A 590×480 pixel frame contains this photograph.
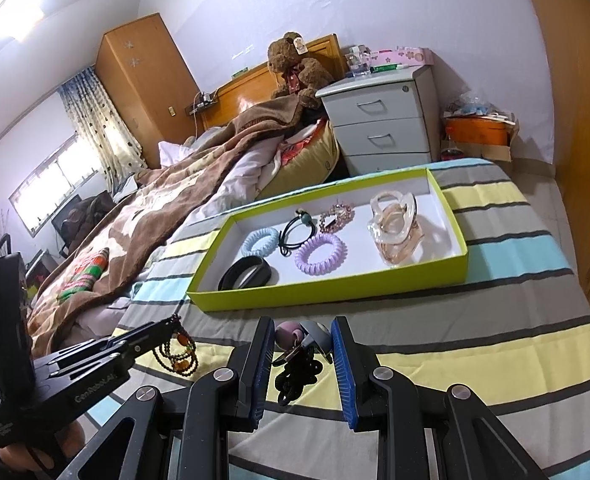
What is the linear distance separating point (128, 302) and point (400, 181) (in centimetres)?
63.0

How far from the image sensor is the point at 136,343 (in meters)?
0.156

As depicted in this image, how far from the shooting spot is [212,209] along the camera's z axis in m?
0.692

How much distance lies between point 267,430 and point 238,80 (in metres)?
1.964

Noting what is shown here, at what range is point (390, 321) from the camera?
0.182m

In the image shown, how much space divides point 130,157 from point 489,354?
2.980 m

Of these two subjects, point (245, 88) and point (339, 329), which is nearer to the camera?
point (339, 329)

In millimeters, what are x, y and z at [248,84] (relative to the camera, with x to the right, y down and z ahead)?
(-322, -1086, 1565)

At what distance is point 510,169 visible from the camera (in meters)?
0.789

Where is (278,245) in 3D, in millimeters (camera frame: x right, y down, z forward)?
(-19, 6, 308)

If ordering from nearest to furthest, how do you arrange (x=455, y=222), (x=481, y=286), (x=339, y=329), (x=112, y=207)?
1. (x=339, y=329)
2. (x=481, y=286)
3. (x=455, y=222)
4. (x=112, y=207)

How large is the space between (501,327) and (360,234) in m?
0.172

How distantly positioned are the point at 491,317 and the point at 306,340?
0.465 feet

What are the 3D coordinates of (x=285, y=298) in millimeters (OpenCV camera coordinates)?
(-8, 52, 227)

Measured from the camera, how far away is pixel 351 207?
318mm

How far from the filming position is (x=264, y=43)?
134.7 cm

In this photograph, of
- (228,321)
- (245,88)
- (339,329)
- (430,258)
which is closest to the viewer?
(339,329)

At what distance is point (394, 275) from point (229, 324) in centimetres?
16.7

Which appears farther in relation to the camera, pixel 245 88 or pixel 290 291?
pixel 245 88

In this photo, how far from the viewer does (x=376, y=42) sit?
98.1cm

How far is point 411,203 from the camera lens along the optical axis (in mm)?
211

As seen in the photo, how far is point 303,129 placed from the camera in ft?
3.472
